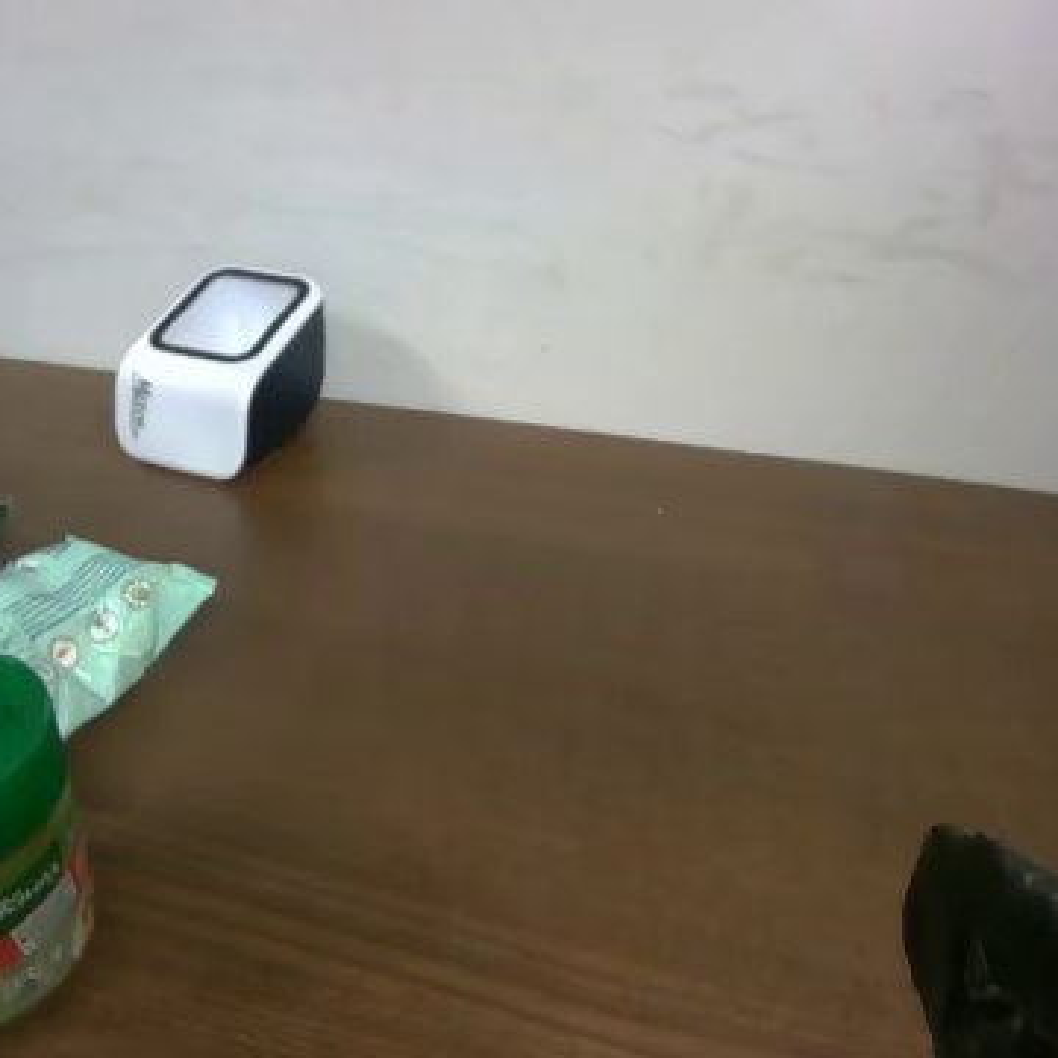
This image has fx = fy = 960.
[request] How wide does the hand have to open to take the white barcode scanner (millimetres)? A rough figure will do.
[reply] About 117 millimetres
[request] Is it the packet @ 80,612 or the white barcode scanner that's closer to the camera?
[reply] The packet
